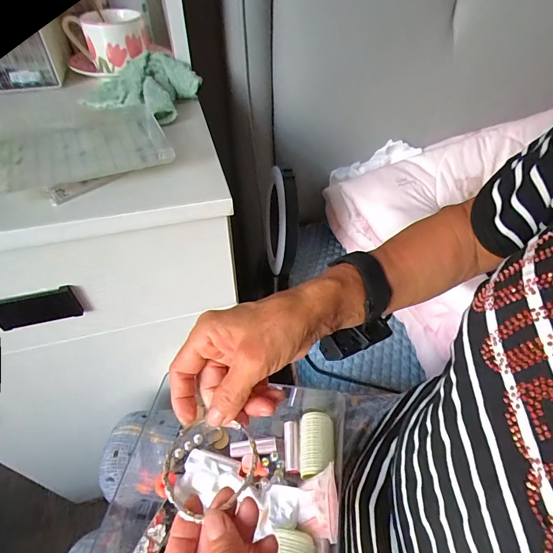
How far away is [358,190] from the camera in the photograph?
1.884 feet

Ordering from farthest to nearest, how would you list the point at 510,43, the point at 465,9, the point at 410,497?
1. the point at 510,43
2. the point at 465,9
3. the point at 410,497

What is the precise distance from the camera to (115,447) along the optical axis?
1.390ft

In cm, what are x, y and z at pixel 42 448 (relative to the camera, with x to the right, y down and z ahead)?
(-35.2, 25.8, 53.4)

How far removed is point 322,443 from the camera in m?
0.381

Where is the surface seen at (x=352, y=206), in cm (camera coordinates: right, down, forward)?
(12.9, -11.8, 60.0)

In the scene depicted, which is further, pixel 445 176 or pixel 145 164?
pixel 445 176

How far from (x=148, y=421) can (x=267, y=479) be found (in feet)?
0.544

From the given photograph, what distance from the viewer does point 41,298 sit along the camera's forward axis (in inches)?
12.91

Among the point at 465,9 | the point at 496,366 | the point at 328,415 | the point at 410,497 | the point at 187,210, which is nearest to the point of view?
the point at 496,366

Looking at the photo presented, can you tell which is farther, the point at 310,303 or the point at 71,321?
the point at 71,321

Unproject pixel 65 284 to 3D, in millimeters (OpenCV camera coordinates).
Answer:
(-196, 8, 330)

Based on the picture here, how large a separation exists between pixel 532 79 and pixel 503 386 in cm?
79.7

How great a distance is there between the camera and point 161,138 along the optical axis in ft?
1.050

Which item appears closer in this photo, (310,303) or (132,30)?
(310,303)

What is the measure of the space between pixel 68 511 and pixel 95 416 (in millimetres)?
438

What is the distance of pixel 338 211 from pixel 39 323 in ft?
1.581

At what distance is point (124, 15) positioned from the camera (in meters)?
0.468

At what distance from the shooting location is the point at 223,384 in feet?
0.810

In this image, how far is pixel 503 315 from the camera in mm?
166

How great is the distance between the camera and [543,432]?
13.6 centimetres

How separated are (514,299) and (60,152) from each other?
36.2 cm

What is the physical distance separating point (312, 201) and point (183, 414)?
576 millimetres
